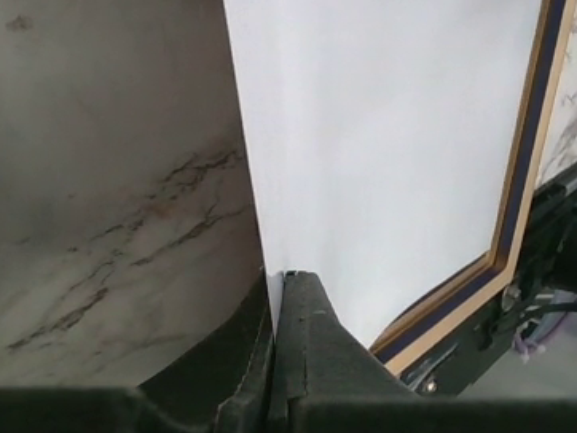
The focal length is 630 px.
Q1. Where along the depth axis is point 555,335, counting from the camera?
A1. Roughly 60.6 centimeters

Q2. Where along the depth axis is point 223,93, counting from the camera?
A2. Roughly 19.3 centimeters

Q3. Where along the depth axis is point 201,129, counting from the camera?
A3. Roughly 19.1 centimeters

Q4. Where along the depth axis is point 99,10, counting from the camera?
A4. Roughly 15.4 centimeters

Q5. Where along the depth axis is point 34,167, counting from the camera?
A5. Roughly 15.7 centimeters

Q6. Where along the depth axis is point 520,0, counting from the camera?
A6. Roughly 30.1 centimeters

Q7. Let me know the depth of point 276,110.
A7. Roughly 19.9 centimeters

